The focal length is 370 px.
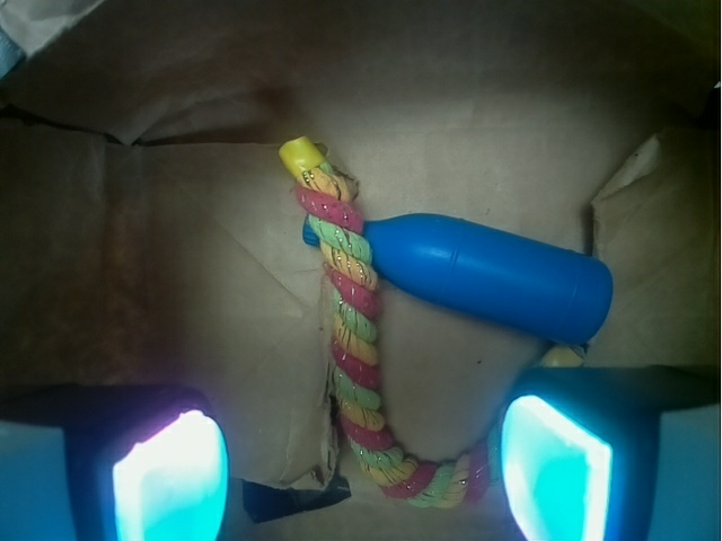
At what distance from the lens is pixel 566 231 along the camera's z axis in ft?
0.377

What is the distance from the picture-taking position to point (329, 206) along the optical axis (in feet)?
0.366

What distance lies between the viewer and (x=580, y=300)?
0.332 ft

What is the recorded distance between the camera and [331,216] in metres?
0.112

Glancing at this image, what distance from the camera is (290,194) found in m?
0.129

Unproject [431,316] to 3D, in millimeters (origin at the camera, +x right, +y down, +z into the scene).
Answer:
(30, 14, 126)

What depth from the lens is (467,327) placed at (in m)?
0.125

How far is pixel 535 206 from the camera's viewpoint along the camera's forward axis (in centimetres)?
11.5

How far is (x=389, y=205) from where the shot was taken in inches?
4.77
